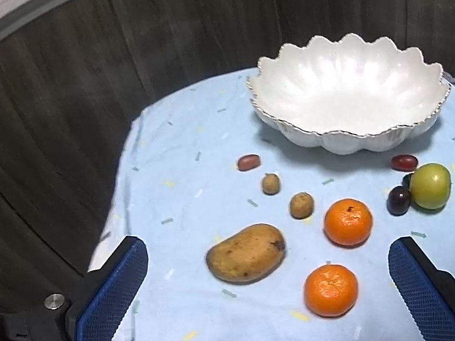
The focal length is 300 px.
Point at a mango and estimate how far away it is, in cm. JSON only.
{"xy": [245, 253], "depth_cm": 25.4}
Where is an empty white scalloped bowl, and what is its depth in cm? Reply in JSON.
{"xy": [429, 118], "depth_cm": 30.1}
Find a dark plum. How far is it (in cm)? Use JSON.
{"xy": [398, 201], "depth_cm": 28.3}
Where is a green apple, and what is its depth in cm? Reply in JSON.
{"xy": [430, 186], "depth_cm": 26.4}
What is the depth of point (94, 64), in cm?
50.4
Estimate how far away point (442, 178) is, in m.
0.263
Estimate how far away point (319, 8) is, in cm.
68.9
